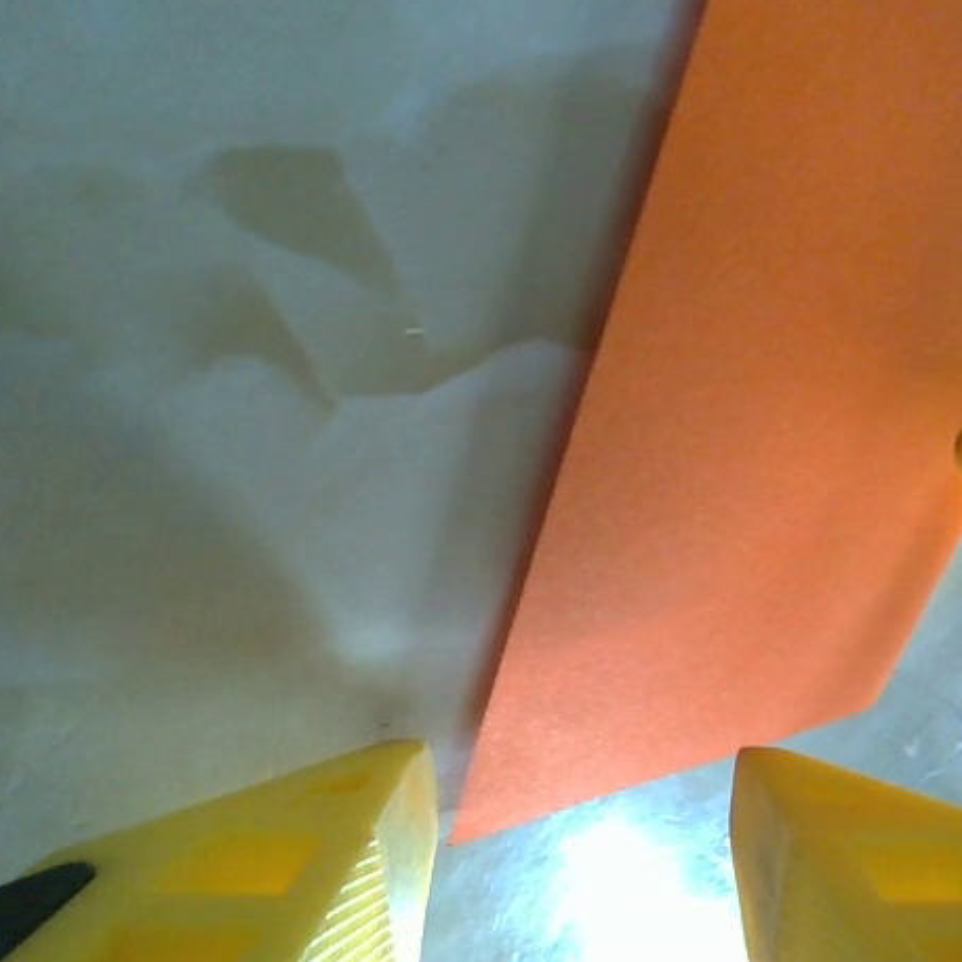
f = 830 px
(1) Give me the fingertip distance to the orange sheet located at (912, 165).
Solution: 0.079 m
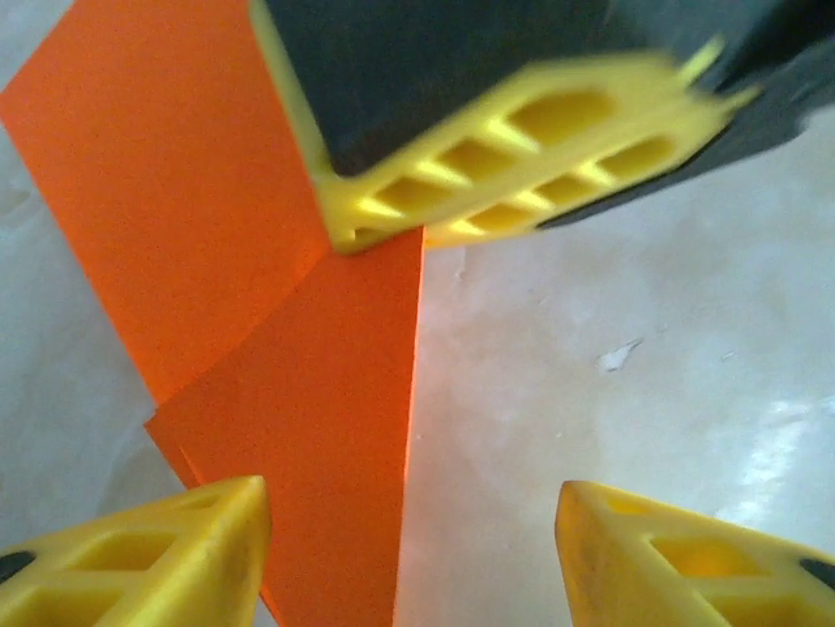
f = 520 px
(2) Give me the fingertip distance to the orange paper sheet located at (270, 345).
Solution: 0.047 m
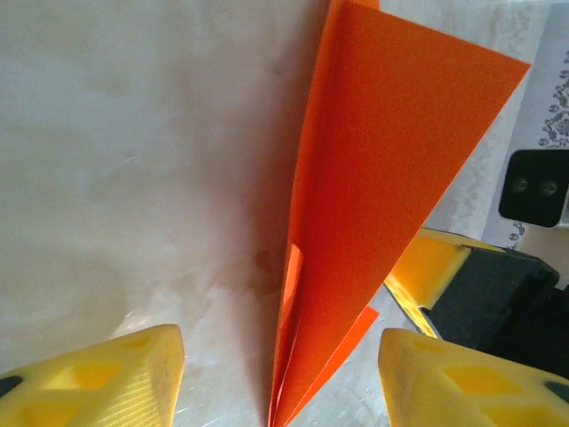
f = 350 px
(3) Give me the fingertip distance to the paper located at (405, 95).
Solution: 0.082 m
